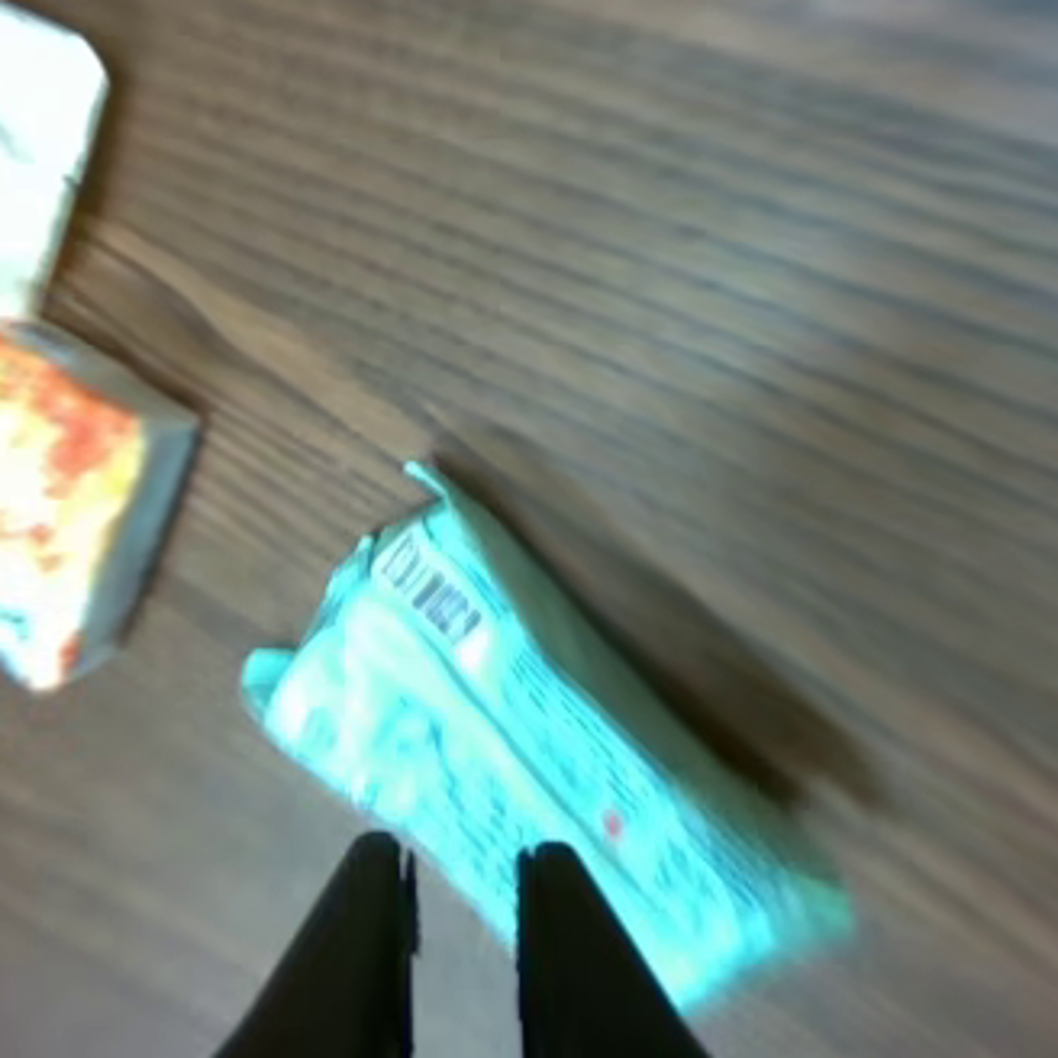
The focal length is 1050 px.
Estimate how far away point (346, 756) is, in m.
0.221
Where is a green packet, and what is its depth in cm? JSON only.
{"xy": [453, 701], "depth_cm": 21.4}
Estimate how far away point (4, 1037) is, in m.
0.332
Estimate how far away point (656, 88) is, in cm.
19.3
